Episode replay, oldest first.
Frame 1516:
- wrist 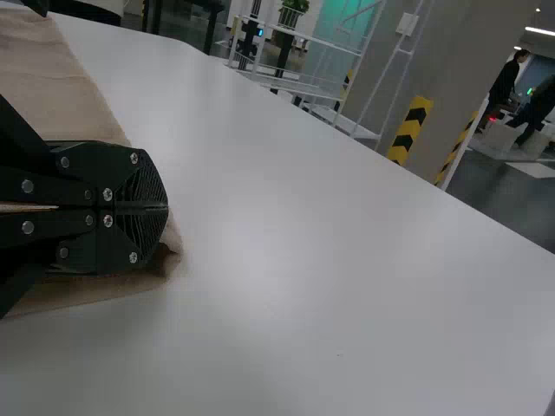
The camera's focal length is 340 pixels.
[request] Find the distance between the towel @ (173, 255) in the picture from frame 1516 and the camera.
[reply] Around 23.7 centimetres
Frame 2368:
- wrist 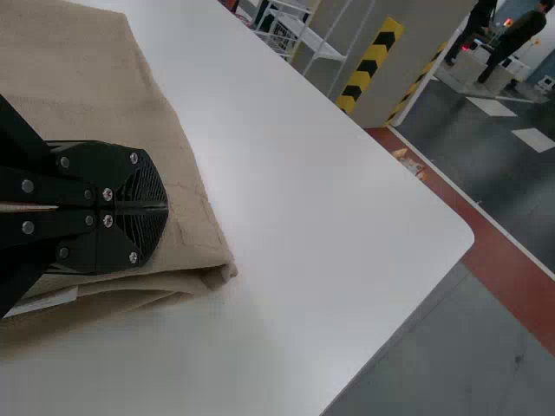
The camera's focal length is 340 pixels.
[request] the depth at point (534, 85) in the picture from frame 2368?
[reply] Around 1055.7 centimetres
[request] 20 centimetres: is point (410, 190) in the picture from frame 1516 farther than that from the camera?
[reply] Yep
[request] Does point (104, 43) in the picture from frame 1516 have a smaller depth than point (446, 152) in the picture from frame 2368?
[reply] Yep
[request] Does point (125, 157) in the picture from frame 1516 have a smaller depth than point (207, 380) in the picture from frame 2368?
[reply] Yep
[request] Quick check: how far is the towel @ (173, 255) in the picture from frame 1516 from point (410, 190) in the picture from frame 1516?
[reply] Around 38.5 centimetres
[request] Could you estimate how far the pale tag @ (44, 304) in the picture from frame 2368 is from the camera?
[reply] Around 19.0 centimetres
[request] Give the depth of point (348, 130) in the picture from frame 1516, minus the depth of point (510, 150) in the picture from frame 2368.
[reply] -238.8 centimetres
